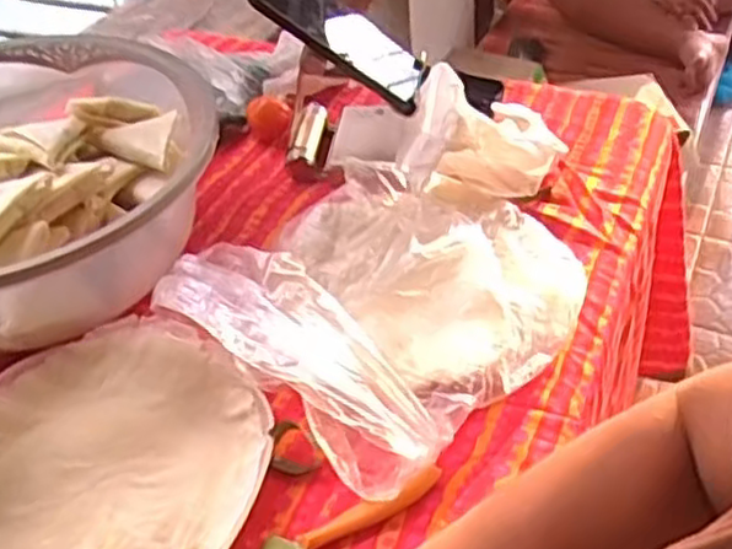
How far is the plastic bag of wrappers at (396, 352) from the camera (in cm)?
59.8
